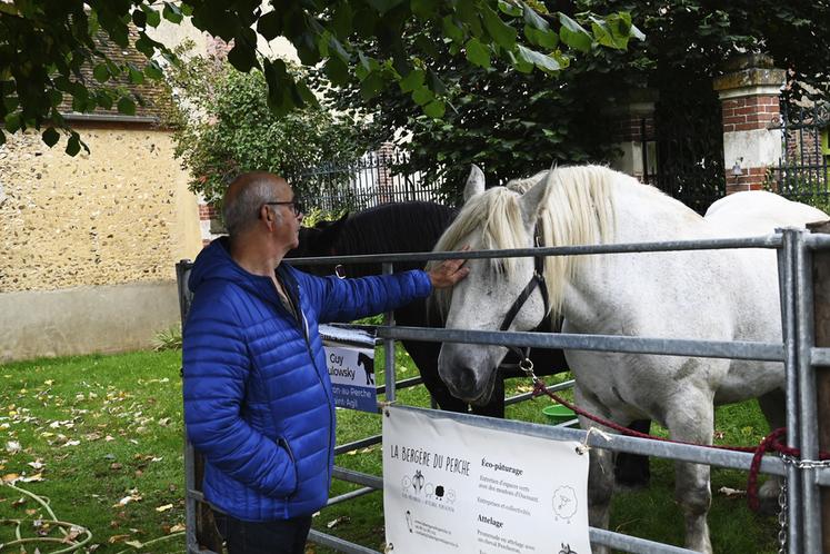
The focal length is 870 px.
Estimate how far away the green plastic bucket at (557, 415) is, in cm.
614.8
